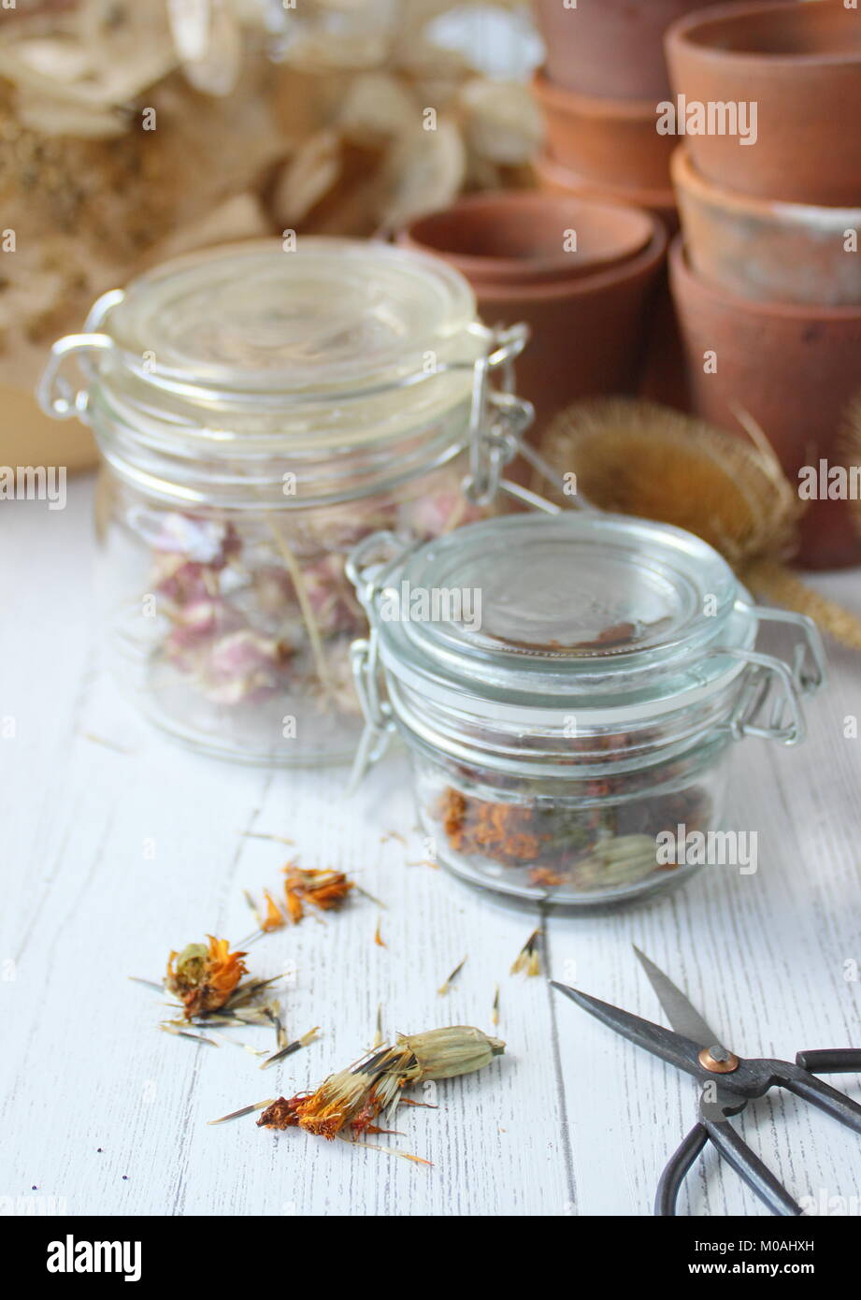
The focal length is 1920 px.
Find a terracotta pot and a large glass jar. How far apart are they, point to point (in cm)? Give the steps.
Terracotta pot: at (577, 325), depth ≈ 51.3 cm
Large glass jar: at (274, 472), depth ≈ 43.7 cm
Difference across the image ≈ 8.8 cm
Depth difference = 51.3 − 43.7 = 7.6 cm
Total distance = √(difference across the image² + depth difference²) = √(8.8² + 7.6²) = 11.6 cm
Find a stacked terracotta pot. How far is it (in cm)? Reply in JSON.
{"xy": [556, 283], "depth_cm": 51.1}
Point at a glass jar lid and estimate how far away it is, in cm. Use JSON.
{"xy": [291, 317], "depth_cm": 46.5}
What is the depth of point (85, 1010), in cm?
39.6
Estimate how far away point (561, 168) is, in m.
0.570
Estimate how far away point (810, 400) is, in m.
0.501
